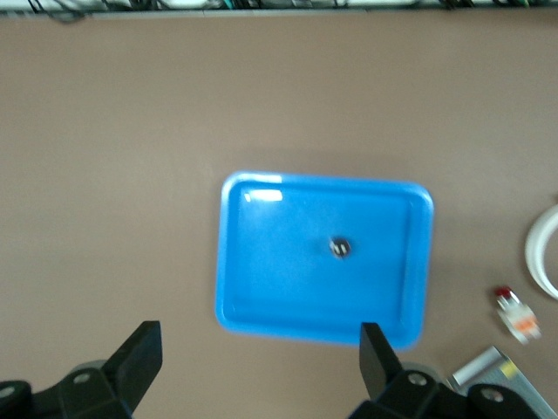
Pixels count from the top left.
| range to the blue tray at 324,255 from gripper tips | 0.413 meters |
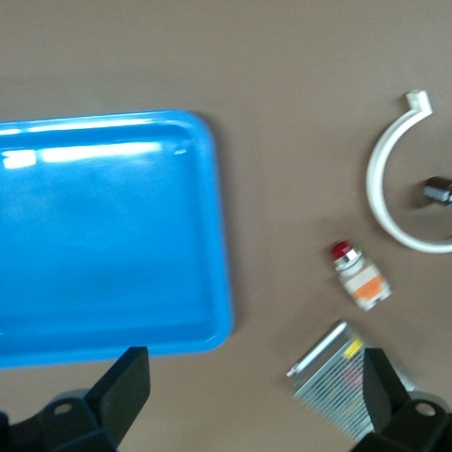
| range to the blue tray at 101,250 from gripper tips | 0.314 meters |
